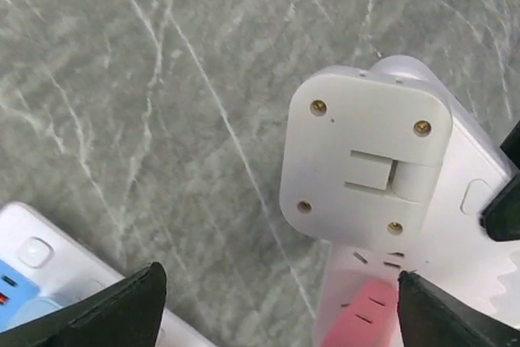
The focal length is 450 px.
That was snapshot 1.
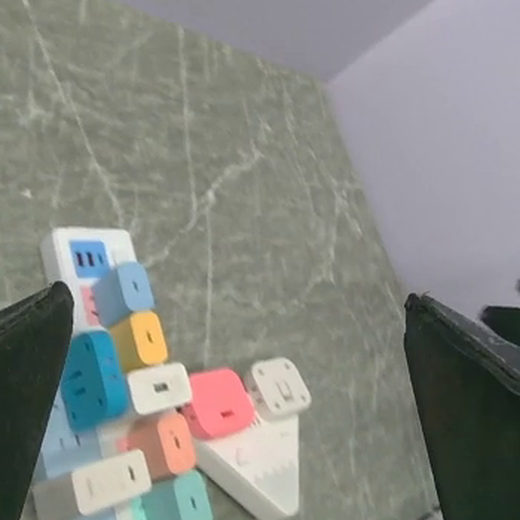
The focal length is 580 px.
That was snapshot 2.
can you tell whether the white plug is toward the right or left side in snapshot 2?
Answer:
left
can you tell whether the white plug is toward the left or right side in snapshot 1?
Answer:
right
